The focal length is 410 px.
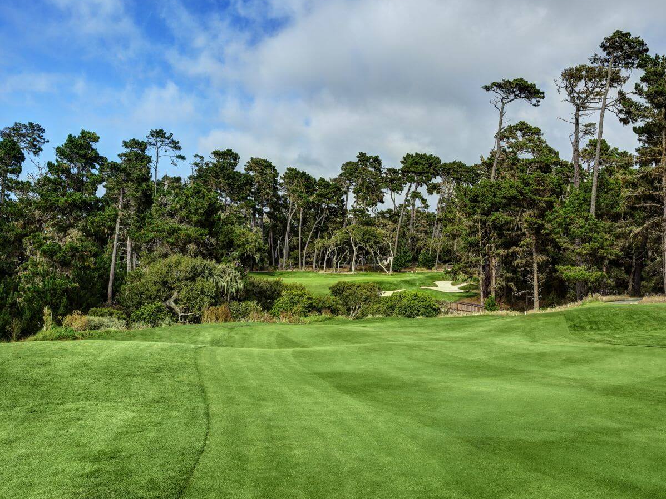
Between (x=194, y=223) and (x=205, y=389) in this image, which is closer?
(x=205, y=389)

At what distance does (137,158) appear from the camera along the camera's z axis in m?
40.0

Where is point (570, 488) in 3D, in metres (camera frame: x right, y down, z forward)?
(2.27, 2.30, 4.17)

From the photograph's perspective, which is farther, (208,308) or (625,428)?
(208,308)

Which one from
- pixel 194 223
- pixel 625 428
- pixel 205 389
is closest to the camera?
pixel 625 428

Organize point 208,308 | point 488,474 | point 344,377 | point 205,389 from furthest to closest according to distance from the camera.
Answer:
point 208,308 → point 344,377 → point 205,389 → point 488,474

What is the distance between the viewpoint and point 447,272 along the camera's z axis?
39.3 m

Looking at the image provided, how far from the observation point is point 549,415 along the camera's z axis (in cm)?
661

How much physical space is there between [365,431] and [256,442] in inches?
60.1

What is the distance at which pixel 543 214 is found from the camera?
33815 mm

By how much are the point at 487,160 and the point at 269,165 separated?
39.2 metres

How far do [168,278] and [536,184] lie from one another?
1126 inches

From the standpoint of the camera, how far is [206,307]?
27363 millimetres

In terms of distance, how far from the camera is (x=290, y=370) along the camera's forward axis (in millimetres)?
9850

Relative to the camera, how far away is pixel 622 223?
34548 millimetres

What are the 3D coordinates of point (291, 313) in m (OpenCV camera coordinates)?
(-3.07, 4.53, 29.13)

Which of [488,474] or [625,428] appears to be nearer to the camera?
[488,474]

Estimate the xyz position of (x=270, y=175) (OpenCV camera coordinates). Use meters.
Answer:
(-11.44, -13.47, 72.36)

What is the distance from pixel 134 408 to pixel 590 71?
4552cm

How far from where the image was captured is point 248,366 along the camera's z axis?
9.92 metres

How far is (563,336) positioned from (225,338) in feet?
42.9

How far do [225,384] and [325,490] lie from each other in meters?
4.52

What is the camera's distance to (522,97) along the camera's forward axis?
43.0 m
